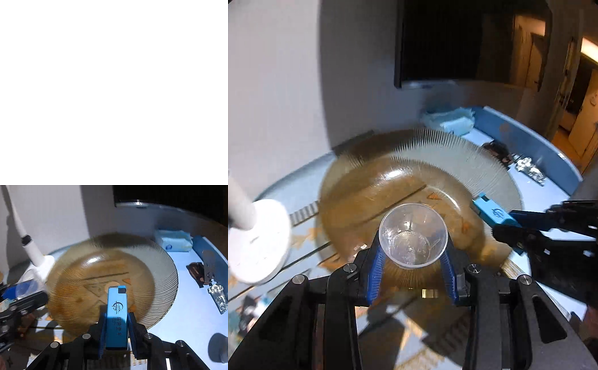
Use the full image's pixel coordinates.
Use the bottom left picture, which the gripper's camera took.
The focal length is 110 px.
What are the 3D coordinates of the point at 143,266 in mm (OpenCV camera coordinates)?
(82, -31, 285)

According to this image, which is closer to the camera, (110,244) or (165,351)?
(165,351)

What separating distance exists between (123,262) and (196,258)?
0.924 feet

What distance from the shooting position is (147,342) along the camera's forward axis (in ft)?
0.218

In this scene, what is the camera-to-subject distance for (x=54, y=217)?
0.922 ft

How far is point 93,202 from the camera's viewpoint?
27.0 cm

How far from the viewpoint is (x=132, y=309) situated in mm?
214

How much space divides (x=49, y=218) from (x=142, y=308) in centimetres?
39.5

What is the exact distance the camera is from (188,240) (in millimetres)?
301

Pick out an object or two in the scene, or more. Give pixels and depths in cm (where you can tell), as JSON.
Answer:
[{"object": "blue lighter", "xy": [116, 312], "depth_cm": 11.4}, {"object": "blue table", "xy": [192, 321], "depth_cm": 17.8}, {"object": "cup", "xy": [27, 287], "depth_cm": 10.9}, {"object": "dark clip", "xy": [199, 274], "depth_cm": 24.9}, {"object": "foil packet", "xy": [219, 298]}, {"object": "tissue pack", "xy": [173, 242], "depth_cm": 30.7}]

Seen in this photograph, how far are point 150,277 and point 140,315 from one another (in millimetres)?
105

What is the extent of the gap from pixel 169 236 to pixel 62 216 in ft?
1.190

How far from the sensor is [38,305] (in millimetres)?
99

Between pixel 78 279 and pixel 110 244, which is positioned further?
pixel 110 244

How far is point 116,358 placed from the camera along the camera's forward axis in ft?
0.502

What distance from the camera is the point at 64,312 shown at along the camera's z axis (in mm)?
188

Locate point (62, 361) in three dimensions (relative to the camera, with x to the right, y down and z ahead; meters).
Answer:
(-0.038, 0.059, 0.052)

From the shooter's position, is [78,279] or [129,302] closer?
[129,302]
